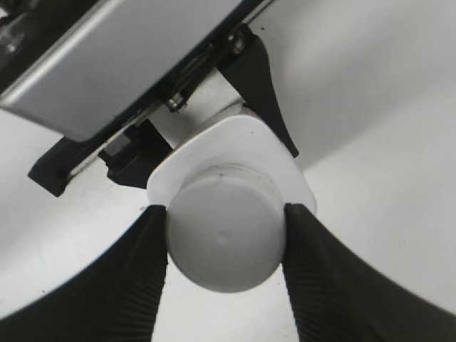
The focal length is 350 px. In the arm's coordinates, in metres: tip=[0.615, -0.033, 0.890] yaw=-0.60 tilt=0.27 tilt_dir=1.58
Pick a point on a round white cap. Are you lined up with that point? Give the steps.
Round white cap: pixel (224, 231)
Spot straight below the gripper: (226, 231)
Error right in the image ≈ 0.001 m
Error up in the image ≈ 0.006 m
Image right, in the arm's axes = (cos(yaw), sin(yaw)) = (cos(-0.60), sin(-0.60)) = (0.825, -0.565)
Image up, in the arm's axes = (-sin(yaw), cos(yaw)) = (0.565, 0.825)
Move = error right × image right + error up × image up = 0.001 × (0.825, -0.565) + 0.006 × (0.565, 0.825) = (0.004, 0.004) m
New position = tip + move = (0.615, -0.033) + (0.004, 0.004) = (0.619, -0.029) m
Distance to move = √(0.004² + 0.004²) = 0.006 m
Lined up (within 0.02 m)? 0.006 < 0.02, so yes
